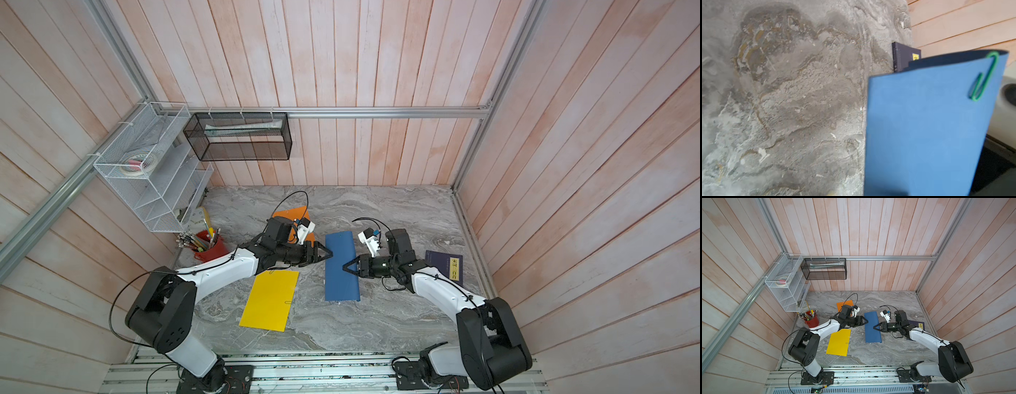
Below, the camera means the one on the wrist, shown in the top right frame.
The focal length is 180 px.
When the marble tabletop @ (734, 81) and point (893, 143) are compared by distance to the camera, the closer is point (893, 143).
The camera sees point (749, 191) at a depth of 0.15 meters.
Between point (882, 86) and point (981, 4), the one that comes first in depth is point (882, 86).
